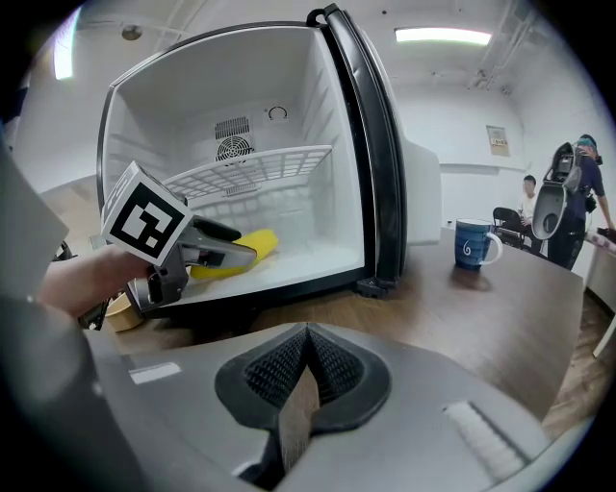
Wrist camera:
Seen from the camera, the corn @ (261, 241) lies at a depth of 24.6 cm.
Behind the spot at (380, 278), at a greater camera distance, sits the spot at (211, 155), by 11.0 cm.
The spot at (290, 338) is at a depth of 8.7 cm.
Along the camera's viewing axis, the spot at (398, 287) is 21.1 cm out.
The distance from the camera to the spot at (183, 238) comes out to 13.3 cm.
